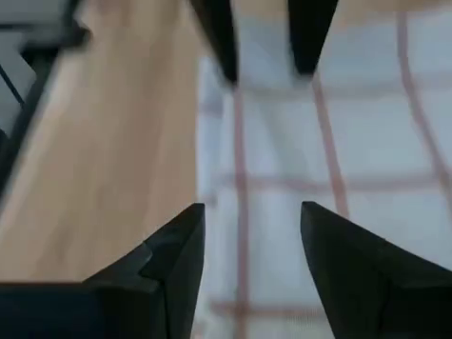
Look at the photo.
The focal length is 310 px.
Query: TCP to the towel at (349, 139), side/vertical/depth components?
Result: About 70 mm to the right, 3 mm up and 98 mm forward.
